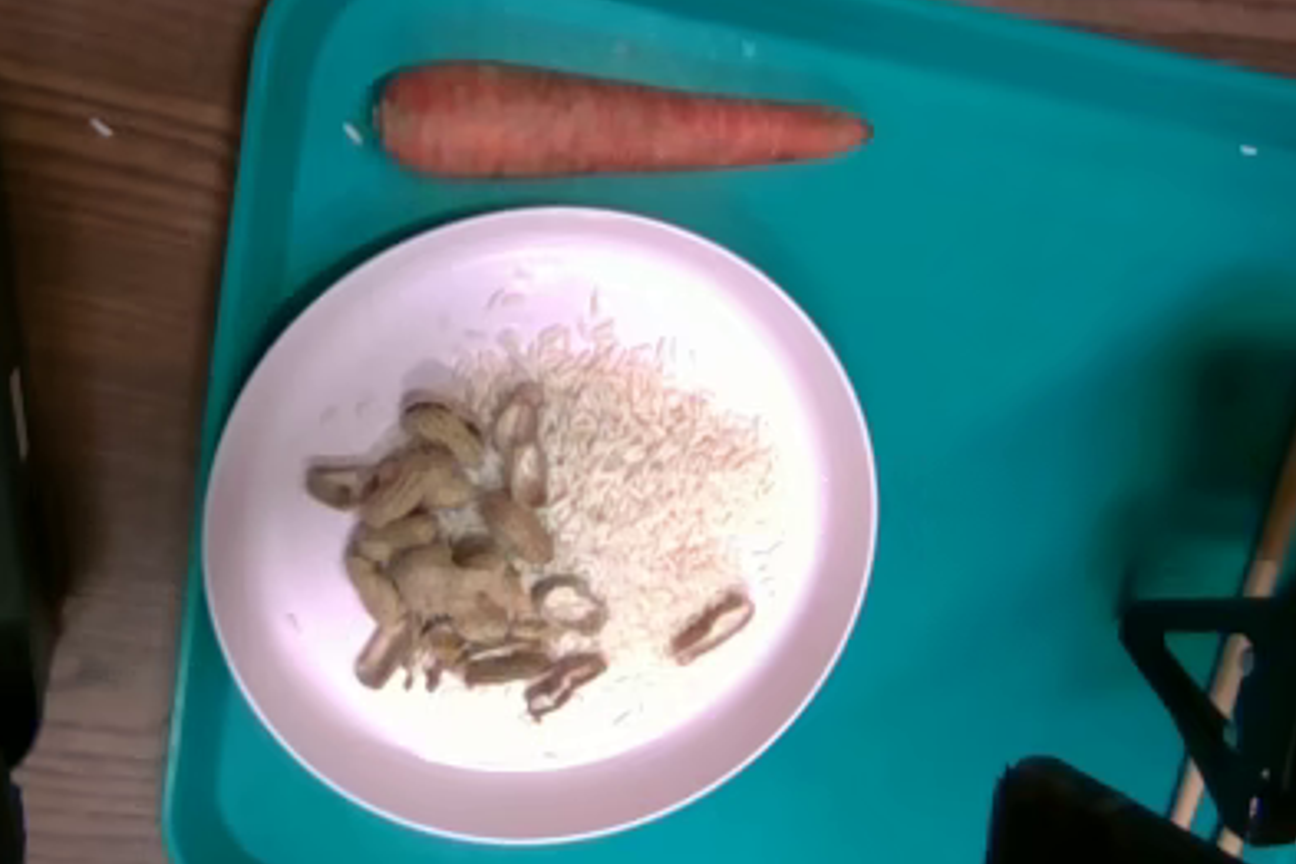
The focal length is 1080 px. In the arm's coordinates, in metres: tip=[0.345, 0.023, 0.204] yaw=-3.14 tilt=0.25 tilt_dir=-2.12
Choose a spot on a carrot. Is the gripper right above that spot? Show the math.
Carrot: pixel (473, 117)
Where the gripper would land: (408, 363)
Gap right in the picture ~ 0.016 m
Gap up in the picture ~ 0.063 m
Picture right, in the arm's axes = (cos(yaw), sin(yaw)) = (cos(-3.14), sin(-3.14)) = (-1.000, -0.002)
Picture up, in the arm's axes = (-sin(yaw), cos(yaw)) = (0.002, -1.000)
Move = gap right * picture right + gap up * picture up = 0.016 * (-1.000, -0.002) + 0.063 * (0.002, -1.000) = (-0.016, -0.063) m
New position = tip + move = (0.345, 0.023) + (-0.016, -0.063) = (0.329, -0.040) m
Length of the move = sqrt((-0.016)**2 + (-0.063)**2) = 0.065 m
Lined up (within 0.02 m)? 0.065 >= 0.02, so no
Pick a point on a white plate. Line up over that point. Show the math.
White plate: pixel (516, 272)
Where the gripper would land: (408, 363)
Gap right in the picture ~ 0.029 m
Gap up in the picture ~ 0.024 m
Picture right, in the arm's axes = (cos(yaw), sin(yaw)) = (cos(-3.14), sin(-3.14)) = (-1.000, -0.002)
Picture up, in the arm's axes = (-sin(yaw), cos(yaw)) = (0.002, -1.000)
Move = gap right * picture right + gap up * picture up = 0.029 * (-1.000, -0.002) + 0.024 * (0.002, -1.000) = (-0.029, -0.024) m
New position = tip + move = (0.345, 0.023) + (-0.029, -0.024) = (0.316, -0.001) m
Length of the move = sqrt((-0.029)**2 + (-0.024)**2) = 0.038 m
Lined up to begin with (within 0.02 m)? 0.038 >= 0.02, so no
